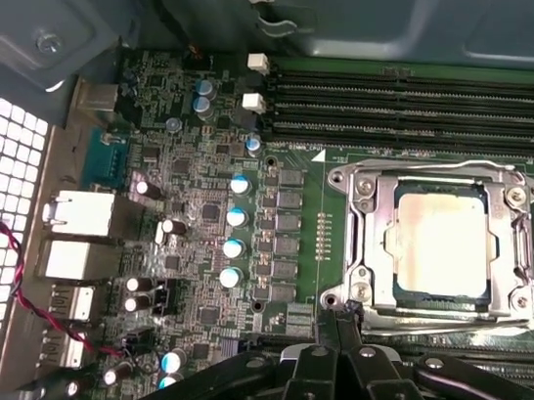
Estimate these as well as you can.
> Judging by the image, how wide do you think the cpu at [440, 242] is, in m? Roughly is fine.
Best guess: 0.04 meters.
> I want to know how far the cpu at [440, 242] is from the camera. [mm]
Roughly 171 millimeters from the viewpoint.
